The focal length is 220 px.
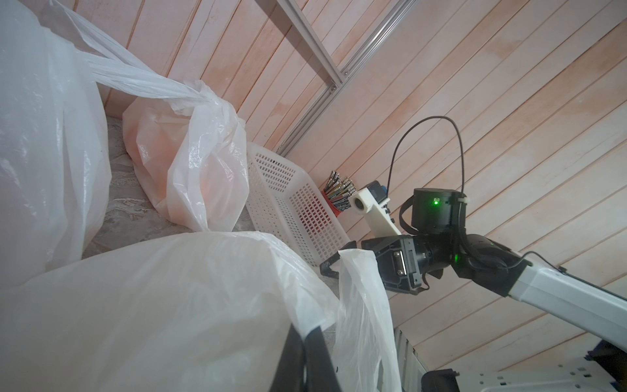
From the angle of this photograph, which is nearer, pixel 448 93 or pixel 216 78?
pixel 216 78

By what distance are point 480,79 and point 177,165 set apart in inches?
31.24

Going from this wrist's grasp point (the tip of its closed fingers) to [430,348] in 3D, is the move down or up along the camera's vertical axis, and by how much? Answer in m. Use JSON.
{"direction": "down", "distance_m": 0.377}

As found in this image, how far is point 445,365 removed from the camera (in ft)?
2.170

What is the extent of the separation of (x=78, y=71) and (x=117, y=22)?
31.1cm

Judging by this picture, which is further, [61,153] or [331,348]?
[61,153]

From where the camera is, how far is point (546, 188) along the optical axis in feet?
1.861

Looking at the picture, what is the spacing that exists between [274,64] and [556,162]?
0.770 metres

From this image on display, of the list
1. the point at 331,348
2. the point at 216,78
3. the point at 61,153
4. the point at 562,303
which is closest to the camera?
the point at 331,348

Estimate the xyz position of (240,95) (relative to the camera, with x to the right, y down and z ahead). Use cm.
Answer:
(-18.4, -26.9, 59.9)

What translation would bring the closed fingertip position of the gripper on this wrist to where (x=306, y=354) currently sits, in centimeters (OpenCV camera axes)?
(-0.1, -0.4, -2.4)

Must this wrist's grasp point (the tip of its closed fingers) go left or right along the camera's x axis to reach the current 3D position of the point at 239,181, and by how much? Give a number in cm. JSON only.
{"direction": "left", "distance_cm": 10.9}

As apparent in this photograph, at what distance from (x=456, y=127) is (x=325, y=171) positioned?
42.2cm

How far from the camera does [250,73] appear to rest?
22.60 inches

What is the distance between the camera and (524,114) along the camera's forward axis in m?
0.585

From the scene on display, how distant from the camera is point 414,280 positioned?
0.266m

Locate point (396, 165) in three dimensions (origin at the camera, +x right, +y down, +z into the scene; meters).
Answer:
(0.290, -0.108, 0.715)

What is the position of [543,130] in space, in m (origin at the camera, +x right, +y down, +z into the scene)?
(0.613, -0.171, 0.569)

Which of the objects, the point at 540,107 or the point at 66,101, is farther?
the point at 540,107

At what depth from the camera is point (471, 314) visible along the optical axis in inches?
24.94

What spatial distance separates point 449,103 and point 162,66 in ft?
2.454

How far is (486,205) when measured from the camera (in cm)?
61.9

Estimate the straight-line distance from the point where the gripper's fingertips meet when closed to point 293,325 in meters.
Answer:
0.013

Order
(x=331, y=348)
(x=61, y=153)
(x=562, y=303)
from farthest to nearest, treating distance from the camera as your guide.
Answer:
1. (x=562, y=303)
2. (x=61, y=153)
3. (x=331, y=348)

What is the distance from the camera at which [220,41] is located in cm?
47.8

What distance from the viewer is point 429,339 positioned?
2.227 ft

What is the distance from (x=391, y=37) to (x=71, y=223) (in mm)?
880
